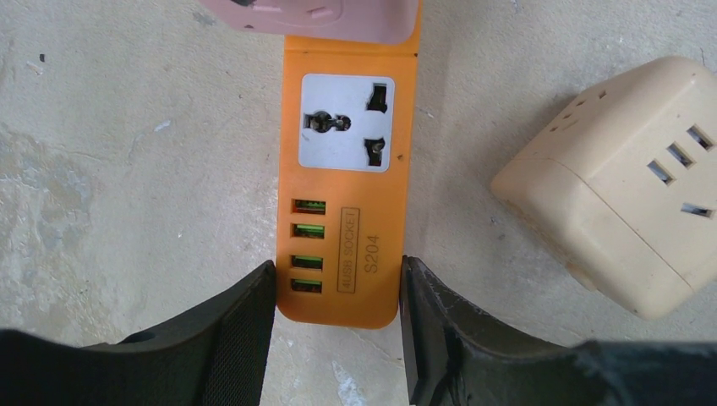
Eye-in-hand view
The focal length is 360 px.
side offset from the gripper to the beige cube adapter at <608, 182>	right 0.075 metres
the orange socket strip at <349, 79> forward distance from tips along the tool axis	0.039 metres
